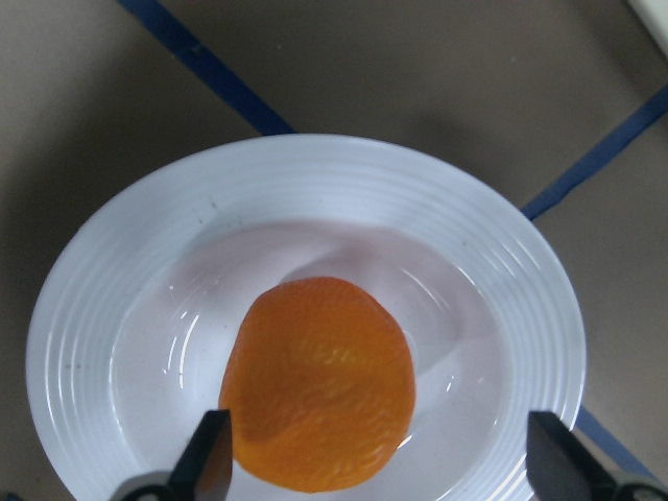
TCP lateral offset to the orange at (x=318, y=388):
2 cm left
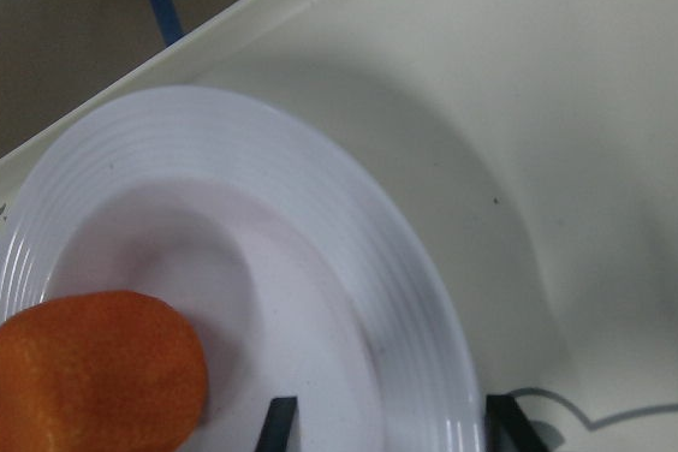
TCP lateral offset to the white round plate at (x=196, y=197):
6 cm left
